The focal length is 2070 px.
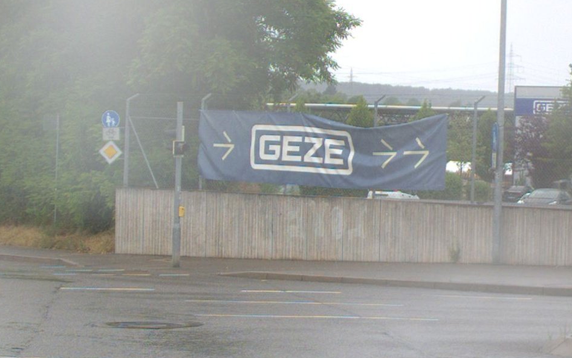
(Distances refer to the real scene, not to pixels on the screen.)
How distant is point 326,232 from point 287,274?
5.82 m

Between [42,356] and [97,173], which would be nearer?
[42,356]

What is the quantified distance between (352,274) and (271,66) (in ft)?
42.8

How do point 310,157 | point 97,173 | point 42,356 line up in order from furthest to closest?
point 97,173 > point 310,157 > point 42,356

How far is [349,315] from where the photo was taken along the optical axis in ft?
86.5

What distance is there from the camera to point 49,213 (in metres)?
61.8

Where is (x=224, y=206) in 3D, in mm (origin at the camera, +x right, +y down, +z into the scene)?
(-1349, 586, 45080)

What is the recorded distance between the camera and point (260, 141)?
1751 inches

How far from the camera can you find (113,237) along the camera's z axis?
172 feet

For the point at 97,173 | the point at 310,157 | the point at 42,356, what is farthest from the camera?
the point at 97,173

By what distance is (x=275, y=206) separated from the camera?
4401cm

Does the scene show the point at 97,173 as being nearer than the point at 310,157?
No

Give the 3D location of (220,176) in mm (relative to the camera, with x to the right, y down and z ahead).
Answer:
(-1439, -47, 45353)

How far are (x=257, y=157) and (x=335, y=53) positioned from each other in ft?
19.6

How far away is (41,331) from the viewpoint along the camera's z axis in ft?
74.6

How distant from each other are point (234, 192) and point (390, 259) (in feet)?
15.4

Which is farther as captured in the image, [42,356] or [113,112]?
[113,112]

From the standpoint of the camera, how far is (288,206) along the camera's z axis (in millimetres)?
43826

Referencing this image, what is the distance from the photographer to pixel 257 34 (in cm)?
5121

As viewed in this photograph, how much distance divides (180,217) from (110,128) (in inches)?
305

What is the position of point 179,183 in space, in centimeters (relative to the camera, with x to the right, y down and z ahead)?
(-249, 12, 4841)

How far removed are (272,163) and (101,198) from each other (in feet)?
29.2

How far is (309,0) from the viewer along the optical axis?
47.8 m
